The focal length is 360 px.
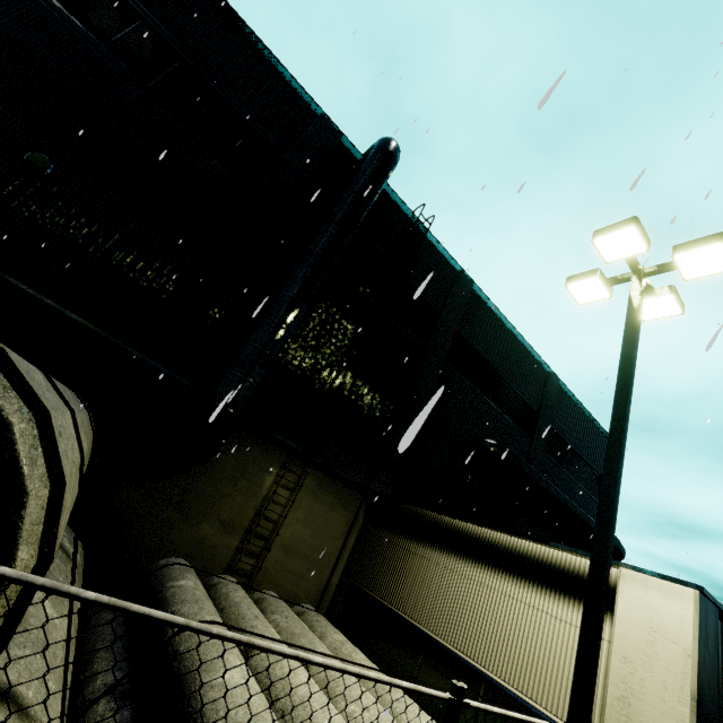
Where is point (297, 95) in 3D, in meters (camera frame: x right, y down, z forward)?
(-2.14, -8.91, 12.10)

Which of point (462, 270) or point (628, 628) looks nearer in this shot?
point (628, 628)

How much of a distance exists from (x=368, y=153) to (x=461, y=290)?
6.55 meters

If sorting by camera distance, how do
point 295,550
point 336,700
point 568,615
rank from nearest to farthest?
point 336,700 → point 568,615 → point 295,550

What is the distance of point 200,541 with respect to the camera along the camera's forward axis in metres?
8.92

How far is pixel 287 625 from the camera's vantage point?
671 centimetres

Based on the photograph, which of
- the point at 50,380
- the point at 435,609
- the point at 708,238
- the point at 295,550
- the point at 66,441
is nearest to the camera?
the point at 66,441

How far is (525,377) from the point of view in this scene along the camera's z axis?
1802 cm

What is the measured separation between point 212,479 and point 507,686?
7.49 m

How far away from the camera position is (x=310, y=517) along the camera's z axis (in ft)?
34.9

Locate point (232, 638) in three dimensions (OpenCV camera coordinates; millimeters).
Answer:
(-598, 1283, 1672)

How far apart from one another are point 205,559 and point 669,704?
29.4ft

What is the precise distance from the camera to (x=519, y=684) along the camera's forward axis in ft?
20.5

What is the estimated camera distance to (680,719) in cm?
465

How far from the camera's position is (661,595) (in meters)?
5.43

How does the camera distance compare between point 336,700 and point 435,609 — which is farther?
point 435,609

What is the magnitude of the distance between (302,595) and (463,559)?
495cm

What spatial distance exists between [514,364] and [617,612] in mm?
12962

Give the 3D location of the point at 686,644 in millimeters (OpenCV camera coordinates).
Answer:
(4471, 3896, 4977)

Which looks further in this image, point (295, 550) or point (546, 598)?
point (295, 550)

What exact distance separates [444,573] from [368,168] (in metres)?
11.7

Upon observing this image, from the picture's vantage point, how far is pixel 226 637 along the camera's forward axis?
5.44 ft

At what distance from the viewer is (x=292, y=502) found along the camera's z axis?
1011 centimetres
